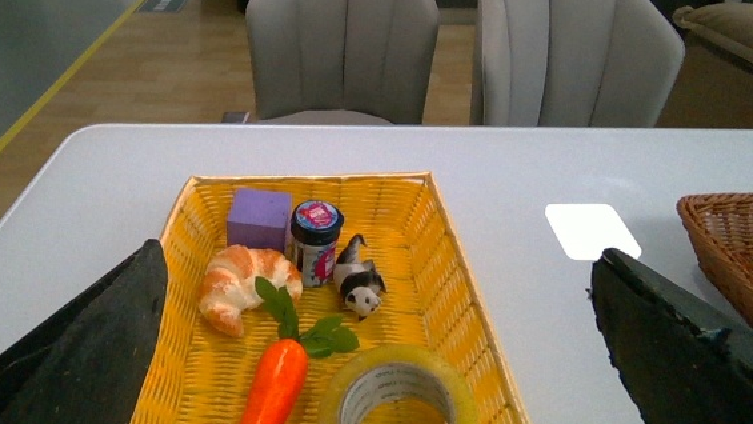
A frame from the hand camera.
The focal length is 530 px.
how much further does the gripper need to advance to be level with the tape at (x=399, y=408)
Measure in mm. -> around 189 mm
hmm, the tape at (x=399, y=408)... left of my hand or right? -> right
Report the tape at (x=399, y=408)'s offset above or below the gripper's aim line in the tool frame. Measure in mm. -> 324 mm down
